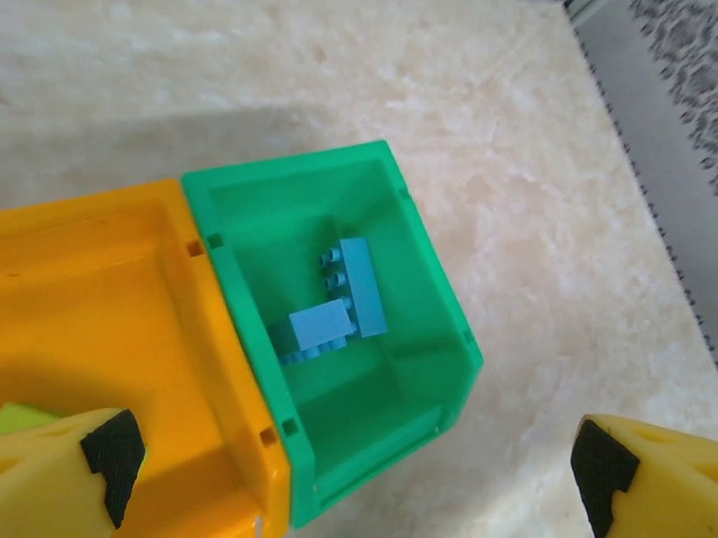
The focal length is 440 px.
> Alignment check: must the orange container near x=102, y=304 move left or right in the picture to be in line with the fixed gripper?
Right.
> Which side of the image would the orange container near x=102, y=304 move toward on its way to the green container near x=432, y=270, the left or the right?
Right.
